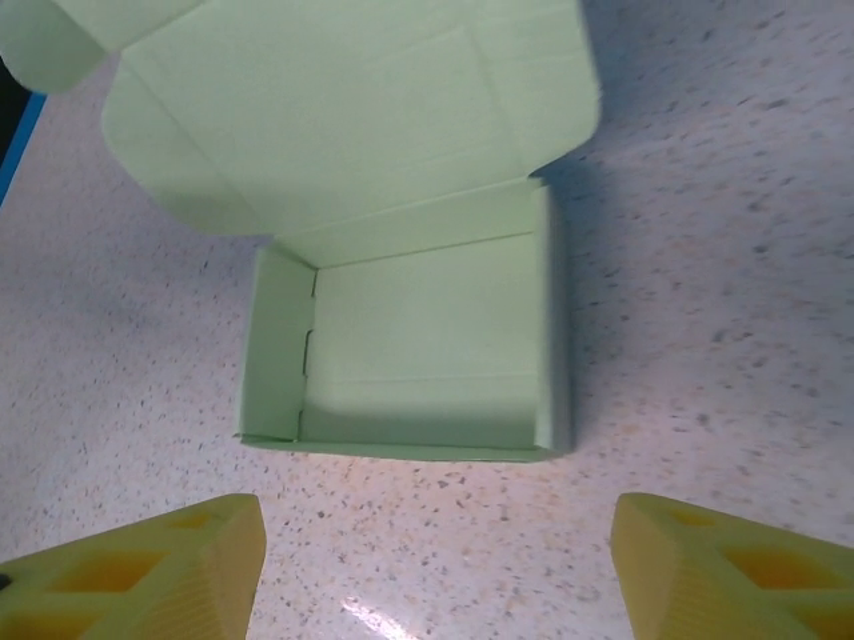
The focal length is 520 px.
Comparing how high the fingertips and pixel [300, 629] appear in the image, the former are higher.
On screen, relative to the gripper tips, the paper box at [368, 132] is higher.
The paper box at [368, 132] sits 8.1 in from the camera.
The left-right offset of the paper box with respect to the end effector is 1.0 in left.
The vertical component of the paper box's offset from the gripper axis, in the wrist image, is 1.9 in up.
